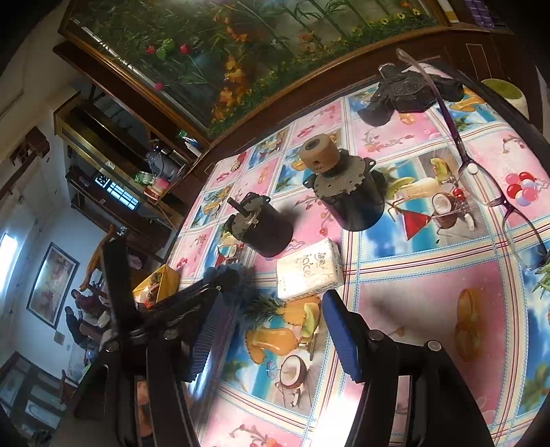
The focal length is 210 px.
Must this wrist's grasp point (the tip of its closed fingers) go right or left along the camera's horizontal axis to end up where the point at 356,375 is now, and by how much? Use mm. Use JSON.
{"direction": "right", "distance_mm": 30}

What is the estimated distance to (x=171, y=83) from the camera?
107.6 centimetres

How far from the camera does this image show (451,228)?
13.4cm

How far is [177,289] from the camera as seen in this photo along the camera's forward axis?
42.1 cm

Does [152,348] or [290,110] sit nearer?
[152,348]

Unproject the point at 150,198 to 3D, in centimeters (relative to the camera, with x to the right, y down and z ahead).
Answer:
(-130.5, -42.5, 199.0)

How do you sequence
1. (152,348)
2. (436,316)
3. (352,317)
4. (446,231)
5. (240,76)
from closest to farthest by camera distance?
1. (152,348)
2. (352,317)
3. (436,316)
4. (446,231)
5. (240,76)

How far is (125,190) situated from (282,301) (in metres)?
2.65

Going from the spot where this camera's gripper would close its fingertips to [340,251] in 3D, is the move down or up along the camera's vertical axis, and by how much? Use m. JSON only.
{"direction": "up", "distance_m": 0.022}

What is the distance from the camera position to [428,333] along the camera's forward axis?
0.11m

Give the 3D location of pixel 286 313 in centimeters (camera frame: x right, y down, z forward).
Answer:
(1.6, 7.9, 21.1)

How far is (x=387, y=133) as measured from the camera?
248 millimetres

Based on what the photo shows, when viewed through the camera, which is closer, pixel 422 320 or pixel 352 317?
pixel 352 317

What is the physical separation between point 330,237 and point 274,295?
0.09 metres

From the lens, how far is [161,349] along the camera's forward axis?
6.5cm

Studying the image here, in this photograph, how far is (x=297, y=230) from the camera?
269 millimetres

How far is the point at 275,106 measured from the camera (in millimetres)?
1073

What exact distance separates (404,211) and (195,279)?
1.198 ft

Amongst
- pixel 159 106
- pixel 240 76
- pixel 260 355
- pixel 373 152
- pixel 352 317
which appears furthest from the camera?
pixel 159 106

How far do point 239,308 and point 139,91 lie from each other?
1708 millimetres

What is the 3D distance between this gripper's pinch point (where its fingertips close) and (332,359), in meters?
0.09

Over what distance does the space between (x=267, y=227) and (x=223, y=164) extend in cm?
50.4

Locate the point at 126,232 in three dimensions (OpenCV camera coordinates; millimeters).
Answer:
(-2974, -108, 3591)

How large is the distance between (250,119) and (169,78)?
0.70m

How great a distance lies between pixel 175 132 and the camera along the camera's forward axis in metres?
1.49

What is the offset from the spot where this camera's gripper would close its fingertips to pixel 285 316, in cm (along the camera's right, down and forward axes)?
(1.3, 4.6, 8.0)

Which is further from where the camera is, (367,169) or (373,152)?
(373,152)
